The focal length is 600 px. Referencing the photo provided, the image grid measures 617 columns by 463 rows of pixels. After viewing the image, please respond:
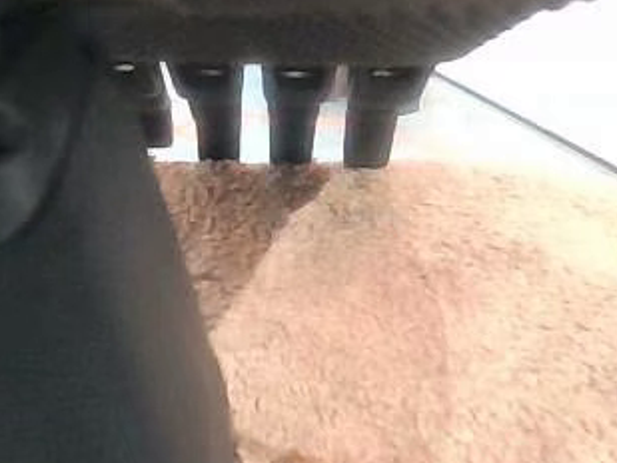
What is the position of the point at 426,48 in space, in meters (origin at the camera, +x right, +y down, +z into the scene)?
(0.014, -0.022, 0.074)

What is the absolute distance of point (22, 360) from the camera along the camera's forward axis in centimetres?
5.0

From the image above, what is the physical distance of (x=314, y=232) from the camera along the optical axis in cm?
13.1

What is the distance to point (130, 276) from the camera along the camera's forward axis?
57 mm

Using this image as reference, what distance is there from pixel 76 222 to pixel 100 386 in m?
0.016

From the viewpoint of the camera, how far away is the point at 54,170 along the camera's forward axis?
0.050 meters

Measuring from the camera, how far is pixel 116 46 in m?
0.066

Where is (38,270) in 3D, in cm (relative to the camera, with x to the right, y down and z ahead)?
(-2.3, 0.3, 5.0)

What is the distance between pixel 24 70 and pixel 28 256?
0.052 feet

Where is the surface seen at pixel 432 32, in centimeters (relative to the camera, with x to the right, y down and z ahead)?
(1.4, -2.2, 6.9)

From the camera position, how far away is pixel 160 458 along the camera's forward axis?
0.061m

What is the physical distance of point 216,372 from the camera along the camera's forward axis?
0.074m

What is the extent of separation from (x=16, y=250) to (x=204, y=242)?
0.267ft

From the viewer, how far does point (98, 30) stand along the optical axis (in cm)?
5.9

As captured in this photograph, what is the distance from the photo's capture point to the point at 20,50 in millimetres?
49
